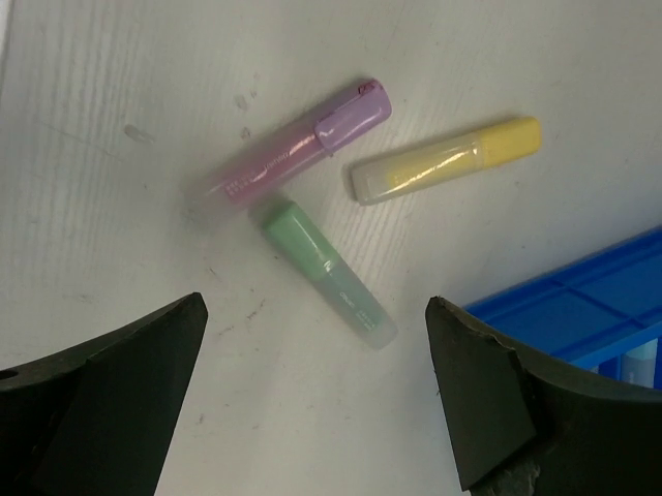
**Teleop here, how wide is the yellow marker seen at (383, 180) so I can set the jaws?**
0.8 inches

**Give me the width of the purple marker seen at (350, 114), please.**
0.9 inches

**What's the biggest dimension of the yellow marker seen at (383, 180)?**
4.7 inches

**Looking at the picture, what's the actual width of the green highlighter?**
0.9 inches

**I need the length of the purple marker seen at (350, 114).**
4.3 inches

